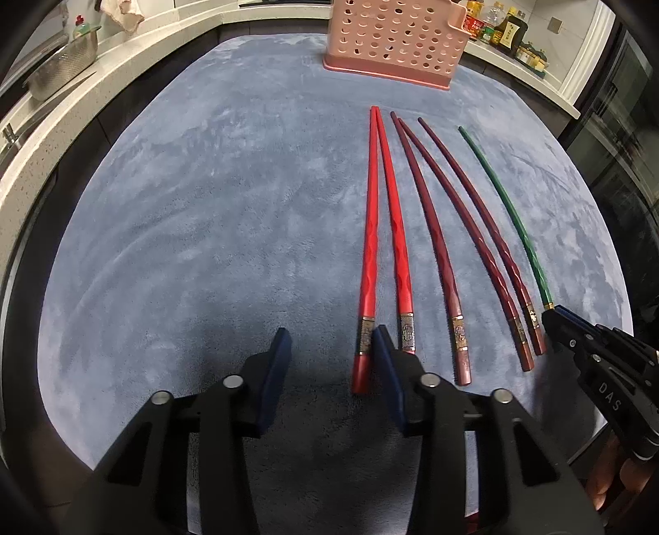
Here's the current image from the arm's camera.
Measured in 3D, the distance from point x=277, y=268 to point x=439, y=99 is 300 mm.
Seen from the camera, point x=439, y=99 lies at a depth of 253 mm.
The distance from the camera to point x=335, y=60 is 244 mm.
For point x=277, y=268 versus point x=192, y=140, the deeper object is point x=192, y=140.
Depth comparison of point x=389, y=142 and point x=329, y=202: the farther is point x=389, y=142.
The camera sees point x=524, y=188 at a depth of 197 mm.
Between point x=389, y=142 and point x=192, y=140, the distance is 170 mm.
